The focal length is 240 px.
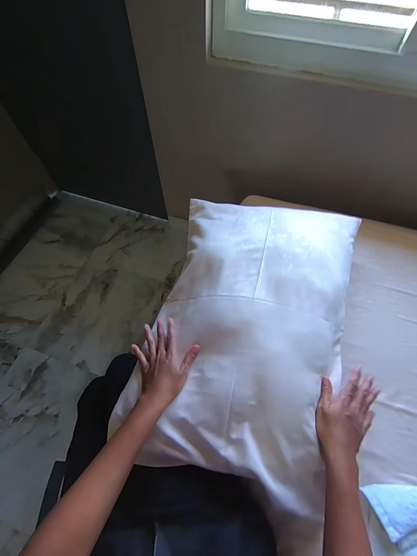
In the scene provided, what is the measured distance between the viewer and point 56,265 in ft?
3.954

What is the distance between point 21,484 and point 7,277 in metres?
0.840

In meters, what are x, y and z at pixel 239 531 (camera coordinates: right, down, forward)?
(0.045, 0.370, 0.349)

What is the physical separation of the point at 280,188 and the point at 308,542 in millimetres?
1016

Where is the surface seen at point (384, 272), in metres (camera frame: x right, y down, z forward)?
(0.470, -0.014, 0.639)

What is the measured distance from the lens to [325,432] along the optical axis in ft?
1.243

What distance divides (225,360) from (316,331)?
6.96 inches

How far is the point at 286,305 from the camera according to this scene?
17.92 inches

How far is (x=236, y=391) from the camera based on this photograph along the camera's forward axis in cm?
40.8

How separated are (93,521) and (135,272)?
0.975 m

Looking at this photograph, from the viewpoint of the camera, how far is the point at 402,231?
0.736 m

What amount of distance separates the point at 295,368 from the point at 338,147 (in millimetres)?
832

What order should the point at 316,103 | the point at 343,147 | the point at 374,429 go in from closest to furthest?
the point at 374,429 → the point at 316,103 → the point at 343,147

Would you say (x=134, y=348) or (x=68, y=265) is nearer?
(x=134, y=348)

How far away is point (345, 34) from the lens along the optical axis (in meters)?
0.639

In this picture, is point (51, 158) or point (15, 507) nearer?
point (15, 507)

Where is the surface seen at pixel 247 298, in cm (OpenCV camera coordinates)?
(7.6, 4.0, 46.5)

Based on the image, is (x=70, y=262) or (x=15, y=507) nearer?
(x=15, y=507)

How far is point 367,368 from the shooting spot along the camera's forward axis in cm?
52.4

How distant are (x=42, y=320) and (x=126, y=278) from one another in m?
0.402

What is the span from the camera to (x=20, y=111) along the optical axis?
3.751 feet

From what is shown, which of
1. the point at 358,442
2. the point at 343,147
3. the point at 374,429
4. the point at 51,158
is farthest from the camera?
the point at 51,158

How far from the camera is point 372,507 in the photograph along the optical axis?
0.392 metres
